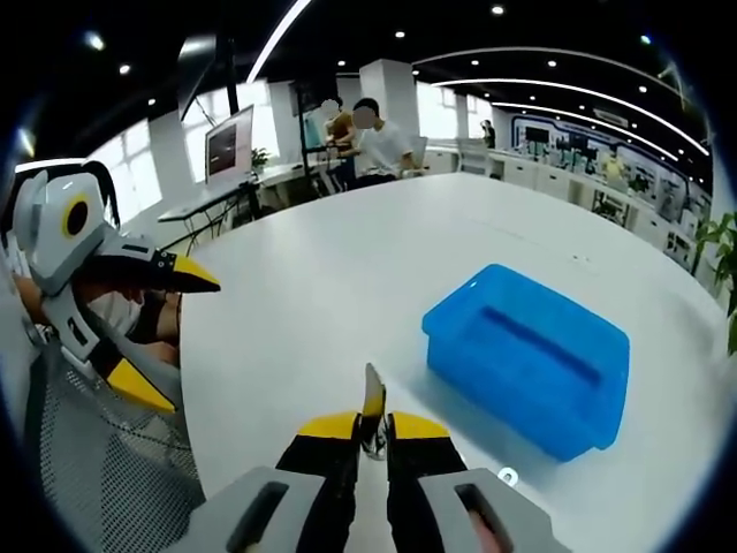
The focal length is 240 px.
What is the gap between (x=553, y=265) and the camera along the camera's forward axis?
0.310 m

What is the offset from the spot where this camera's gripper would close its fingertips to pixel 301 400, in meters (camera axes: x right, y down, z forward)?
(-0.062, 0.026, 0.054)

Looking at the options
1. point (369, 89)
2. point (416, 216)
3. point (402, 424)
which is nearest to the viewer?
point (402, 424)

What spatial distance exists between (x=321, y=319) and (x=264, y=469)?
0.211m

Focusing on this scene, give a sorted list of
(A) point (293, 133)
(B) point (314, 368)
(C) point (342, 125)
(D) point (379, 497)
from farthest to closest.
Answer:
(A) point (293, 133)
(C) point (342, 125)
(B) point (314, 368)
(D) point (379, 497)

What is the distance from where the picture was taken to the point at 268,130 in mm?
3246

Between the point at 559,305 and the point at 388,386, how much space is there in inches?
6.74

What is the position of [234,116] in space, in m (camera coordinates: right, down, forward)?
(-0.435, -0.556, 0.526)

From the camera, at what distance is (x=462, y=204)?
1.832 ft

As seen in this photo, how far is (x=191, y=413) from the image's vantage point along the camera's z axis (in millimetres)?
160

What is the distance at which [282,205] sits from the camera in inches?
97.77

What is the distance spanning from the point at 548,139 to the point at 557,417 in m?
4.902

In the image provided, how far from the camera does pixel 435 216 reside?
0.494 meters

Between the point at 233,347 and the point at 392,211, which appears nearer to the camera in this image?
the point at 233,347

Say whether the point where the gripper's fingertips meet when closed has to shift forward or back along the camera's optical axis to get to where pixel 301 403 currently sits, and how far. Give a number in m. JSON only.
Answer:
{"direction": "forward", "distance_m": 0.052}

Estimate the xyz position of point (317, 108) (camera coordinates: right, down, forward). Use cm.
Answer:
(-40.7, -136.7, 140.0)

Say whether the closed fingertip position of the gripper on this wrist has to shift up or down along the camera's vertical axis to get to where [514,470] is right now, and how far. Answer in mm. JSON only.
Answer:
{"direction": "down", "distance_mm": 62}

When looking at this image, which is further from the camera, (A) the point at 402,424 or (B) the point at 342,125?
(B) the point at 342,125

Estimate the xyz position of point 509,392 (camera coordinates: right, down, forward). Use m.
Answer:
(0.089, 0.064, 0.130)

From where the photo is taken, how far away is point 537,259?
32.7 centimetres

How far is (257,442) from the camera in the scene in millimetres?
147

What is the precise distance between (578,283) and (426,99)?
17.552ft

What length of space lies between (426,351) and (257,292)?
23.8 centimetres

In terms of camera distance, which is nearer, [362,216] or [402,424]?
[402,424]

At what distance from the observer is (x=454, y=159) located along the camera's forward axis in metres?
2.541

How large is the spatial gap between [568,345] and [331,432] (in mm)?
224

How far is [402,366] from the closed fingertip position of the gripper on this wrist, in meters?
0.079
